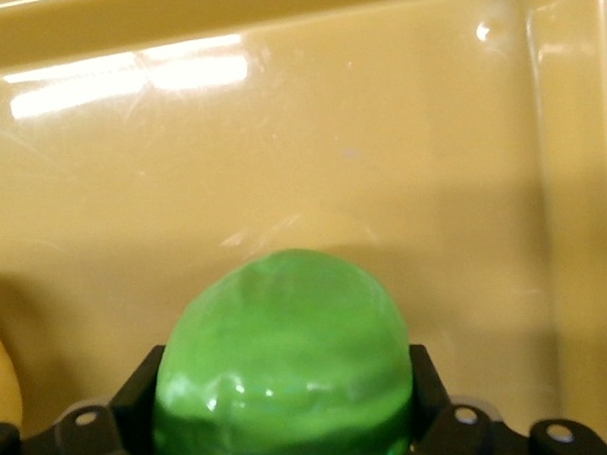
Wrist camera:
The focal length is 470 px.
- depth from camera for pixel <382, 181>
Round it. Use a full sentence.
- Pixel <382, 181> lies at roughly 18 cm from the camera.
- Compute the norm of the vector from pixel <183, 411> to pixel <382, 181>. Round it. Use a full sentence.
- A string stretched from pixel <183, 411> to pixel <382, 181> would measure 10 cm.
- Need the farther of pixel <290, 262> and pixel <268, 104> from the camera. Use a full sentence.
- Seen from the camera, of pixel <290, 262> and pixel <268, 104> the further one is pixel <268, 104>.
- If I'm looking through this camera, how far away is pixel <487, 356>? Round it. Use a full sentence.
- The camera's distance to pixel <487, 356> comes out to 18 cm.
